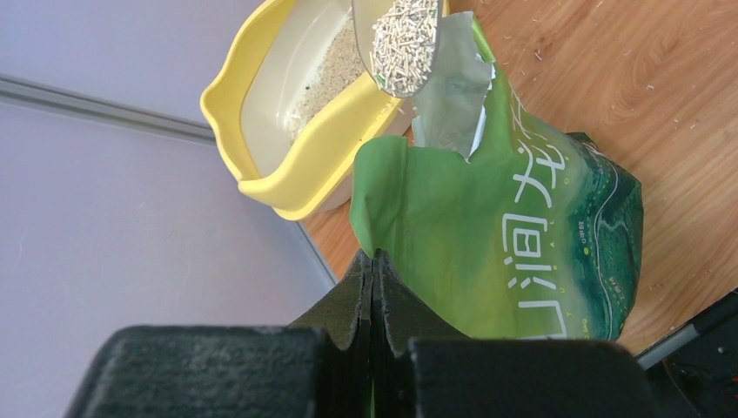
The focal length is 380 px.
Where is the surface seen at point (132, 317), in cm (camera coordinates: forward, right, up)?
(41.8, -27.3, -11.7)

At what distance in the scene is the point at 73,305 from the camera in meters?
0.392

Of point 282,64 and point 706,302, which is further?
point 282,64

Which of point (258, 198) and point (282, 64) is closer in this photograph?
point (258, 198)

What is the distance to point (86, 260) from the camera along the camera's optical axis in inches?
17.12

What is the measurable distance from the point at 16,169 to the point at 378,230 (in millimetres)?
558

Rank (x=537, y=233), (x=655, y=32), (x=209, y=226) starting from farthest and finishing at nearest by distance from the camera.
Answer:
(x=209, y=226) > (x=655, y=32) > (x=537, y=233)

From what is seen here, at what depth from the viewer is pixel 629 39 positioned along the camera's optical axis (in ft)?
1.155

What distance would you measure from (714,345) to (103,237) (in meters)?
0.641

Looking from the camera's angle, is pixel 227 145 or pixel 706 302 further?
pixel 227 145

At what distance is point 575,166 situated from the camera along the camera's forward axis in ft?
0.776

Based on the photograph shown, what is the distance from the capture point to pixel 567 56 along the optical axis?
0.387m

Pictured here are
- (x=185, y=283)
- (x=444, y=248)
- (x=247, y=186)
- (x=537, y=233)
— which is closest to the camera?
(x=444, y=248)

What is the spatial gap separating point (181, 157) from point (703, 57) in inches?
28.58

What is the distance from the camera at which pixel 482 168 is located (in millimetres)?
186

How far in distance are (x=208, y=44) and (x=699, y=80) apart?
27.31 inches

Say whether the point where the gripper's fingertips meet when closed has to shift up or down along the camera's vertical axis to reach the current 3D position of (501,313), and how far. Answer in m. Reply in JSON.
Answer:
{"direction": "down", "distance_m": 0.034}

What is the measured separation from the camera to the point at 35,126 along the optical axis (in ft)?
1.743

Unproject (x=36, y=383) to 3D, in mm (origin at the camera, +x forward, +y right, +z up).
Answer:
(328, -298, -150)

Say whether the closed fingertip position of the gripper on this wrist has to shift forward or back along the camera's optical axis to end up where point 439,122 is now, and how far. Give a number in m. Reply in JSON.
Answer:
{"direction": "forward", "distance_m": 0.042}

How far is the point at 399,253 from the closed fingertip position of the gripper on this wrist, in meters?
0.012

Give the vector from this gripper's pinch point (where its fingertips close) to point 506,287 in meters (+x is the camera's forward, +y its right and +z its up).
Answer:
(0.046, 0.070, -0.022)

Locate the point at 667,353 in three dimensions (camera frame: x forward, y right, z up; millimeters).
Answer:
(321, 252, -121)

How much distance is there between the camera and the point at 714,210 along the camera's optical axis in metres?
0.307

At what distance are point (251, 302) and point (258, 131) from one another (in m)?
0.285

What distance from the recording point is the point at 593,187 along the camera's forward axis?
24.8 centimetres

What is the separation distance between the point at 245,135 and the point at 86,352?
0.366 meters
